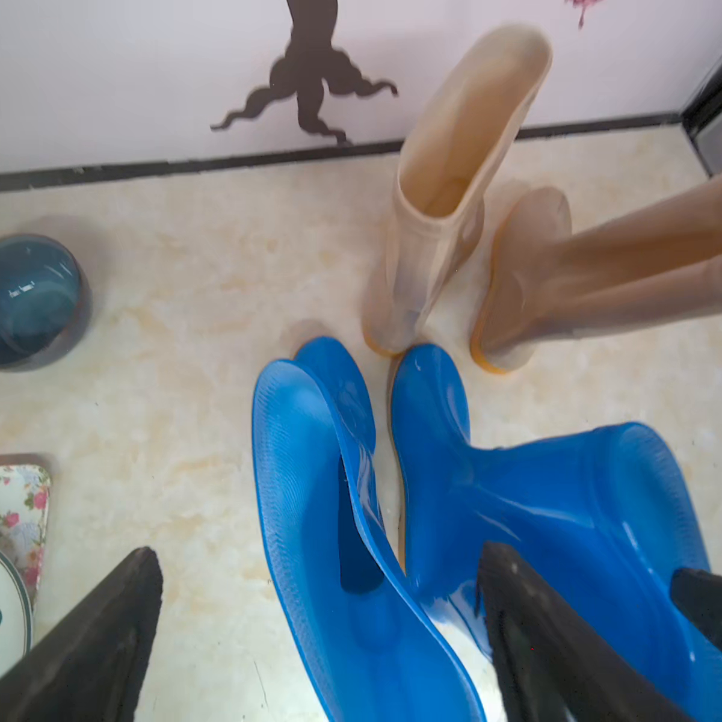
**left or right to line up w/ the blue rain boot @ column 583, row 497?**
Right

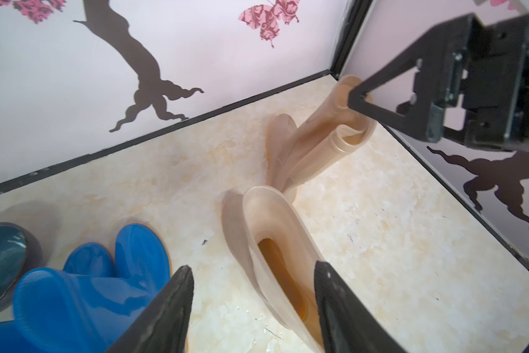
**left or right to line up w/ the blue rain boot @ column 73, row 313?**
Left

